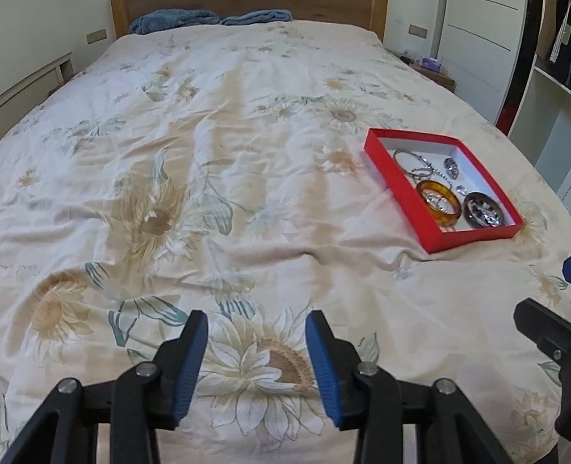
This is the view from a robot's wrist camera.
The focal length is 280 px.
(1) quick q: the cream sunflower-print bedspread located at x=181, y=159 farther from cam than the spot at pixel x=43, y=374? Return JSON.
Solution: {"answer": true}
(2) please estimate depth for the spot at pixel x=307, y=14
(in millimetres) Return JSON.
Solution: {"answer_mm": 1392}
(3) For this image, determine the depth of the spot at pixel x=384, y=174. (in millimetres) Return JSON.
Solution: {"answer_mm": 358}
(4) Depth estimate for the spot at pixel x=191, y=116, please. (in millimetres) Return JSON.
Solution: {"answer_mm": 412}
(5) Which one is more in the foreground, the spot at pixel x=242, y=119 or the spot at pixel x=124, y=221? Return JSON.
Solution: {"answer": "spot at pixel x=124, y=221"}
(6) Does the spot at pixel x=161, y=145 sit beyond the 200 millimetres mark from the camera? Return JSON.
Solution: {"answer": true}
